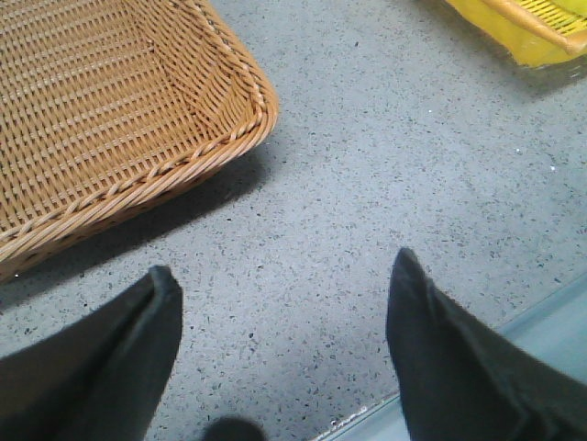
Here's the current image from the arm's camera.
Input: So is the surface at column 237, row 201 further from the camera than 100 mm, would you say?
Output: yep
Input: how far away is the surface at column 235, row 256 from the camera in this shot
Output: about 282 mm
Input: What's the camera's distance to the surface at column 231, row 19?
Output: about 409 mm
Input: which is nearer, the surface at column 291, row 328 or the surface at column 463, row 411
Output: the surface at column 463, row 411
